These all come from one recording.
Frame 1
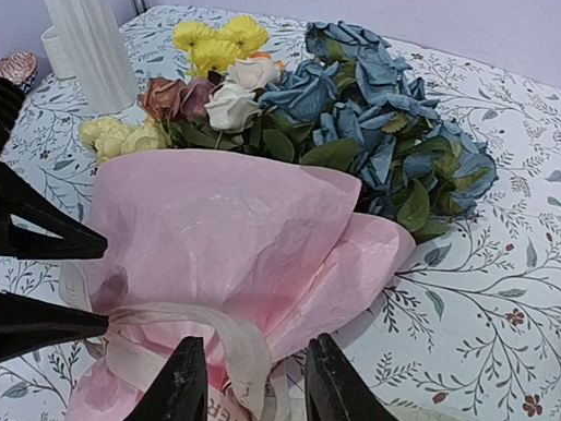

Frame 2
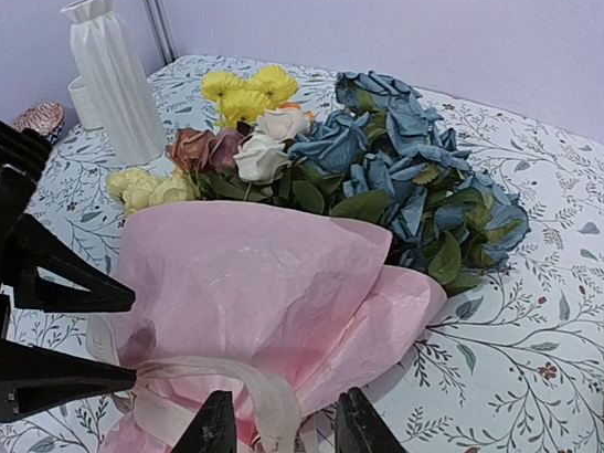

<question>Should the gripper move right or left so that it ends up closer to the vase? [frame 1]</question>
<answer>left</answer>
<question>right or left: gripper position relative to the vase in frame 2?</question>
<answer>right</answer>
